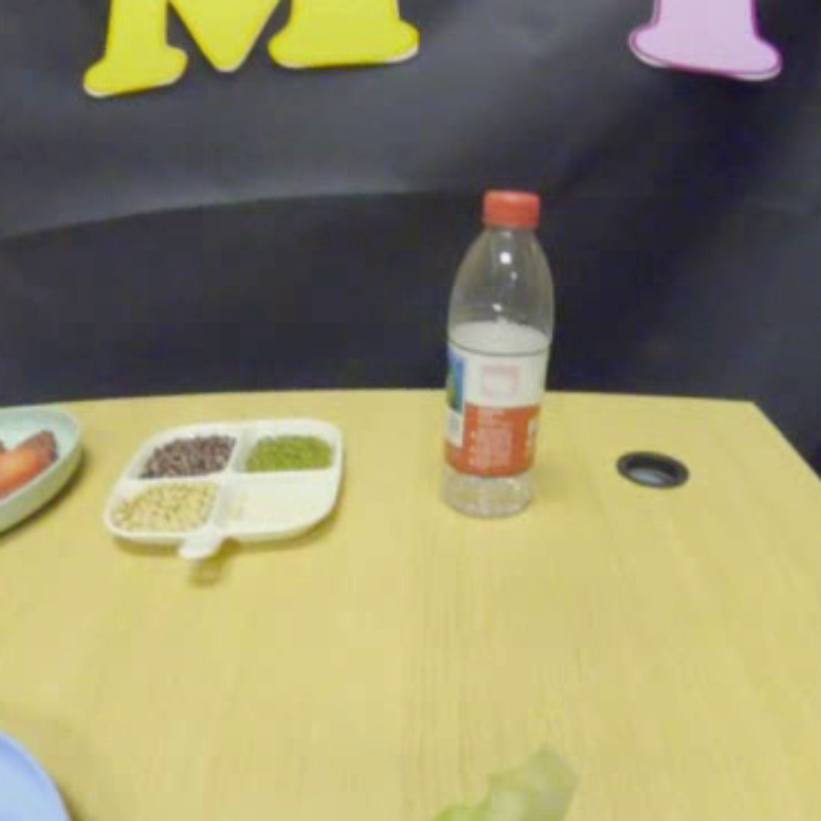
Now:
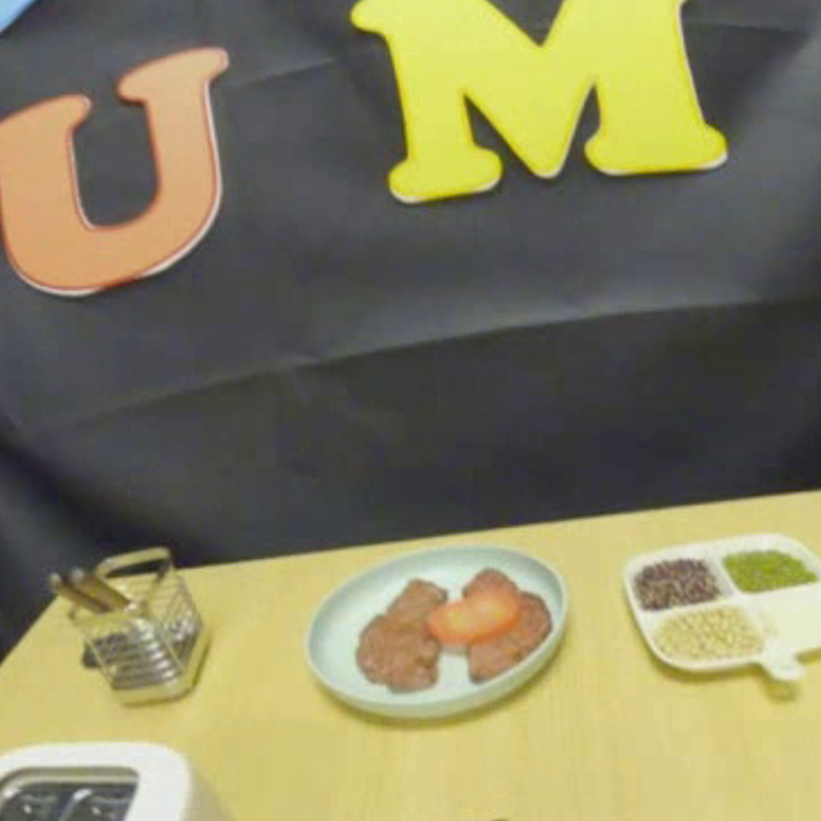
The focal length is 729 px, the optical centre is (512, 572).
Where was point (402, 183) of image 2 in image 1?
[94, 80]
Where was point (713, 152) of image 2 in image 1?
[401, 45]
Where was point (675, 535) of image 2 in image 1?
[231, 414]
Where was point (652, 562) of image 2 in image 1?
[185, 436]
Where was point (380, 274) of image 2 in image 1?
[60, 162]
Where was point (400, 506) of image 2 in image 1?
[50, 376]
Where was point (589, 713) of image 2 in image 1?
[29, 570]
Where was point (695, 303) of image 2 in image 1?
[345, 191]
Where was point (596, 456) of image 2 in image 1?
[225, 341]
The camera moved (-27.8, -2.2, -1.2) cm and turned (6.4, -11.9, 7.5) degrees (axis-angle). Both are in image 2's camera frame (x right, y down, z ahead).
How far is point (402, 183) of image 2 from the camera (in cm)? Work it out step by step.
Same point in image 1: (94, 80)
Lens distortion: too large to triangulate
Depth ≈ 63.2 cm
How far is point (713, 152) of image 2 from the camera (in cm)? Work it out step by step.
Same point in image 1: (401, 45)
Lens distortion: too large to triangulate
Depth ≈ 61.7 cm
